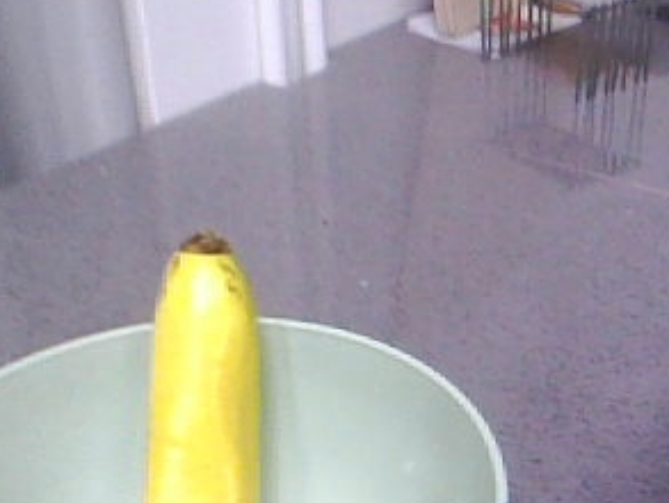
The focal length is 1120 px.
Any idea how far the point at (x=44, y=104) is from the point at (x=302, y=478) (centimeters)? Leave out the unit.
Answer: 42.7
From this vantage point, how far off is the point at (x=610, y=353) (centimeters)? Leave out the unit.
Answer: 56.4
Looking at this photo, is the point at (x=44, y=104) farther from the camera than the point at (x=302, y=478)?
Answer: Yes.
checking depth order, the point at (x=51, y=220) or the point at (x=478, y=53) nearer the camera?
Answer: point at (x=51, y=220)
